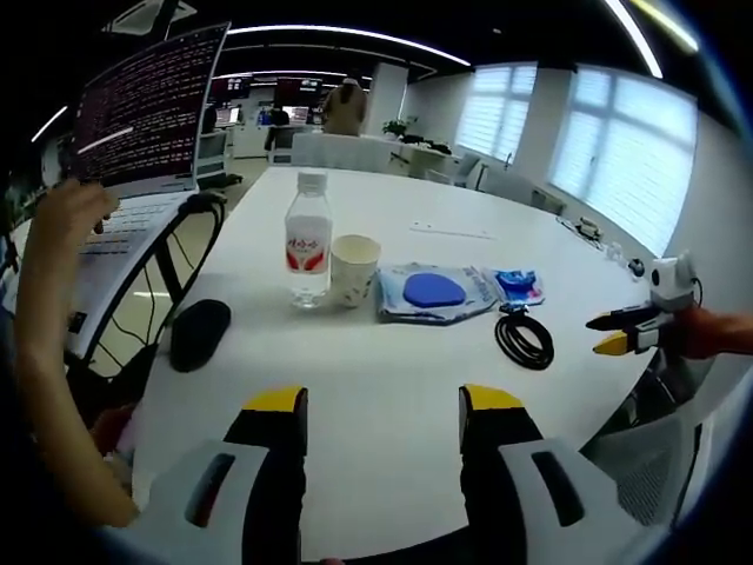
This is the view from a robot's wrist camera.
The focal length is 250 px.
i need the depth for the white table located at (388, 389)
Reply in plain English.

I'd say 246 mm.

The paper cup length? Reply in plain English.

I'd put the paper cup at 95 mm.

To pick up the paper cup, how wide is it across? Reply in plain English.

I'd say 53 mm.

Which is at less depth: the black mouse or the blue packet? Reply in plain English.

The black mouse, I think.

Please tell me the depth of the paper cup as seen from the camera. Reply in plain English.

That's 291 mm.

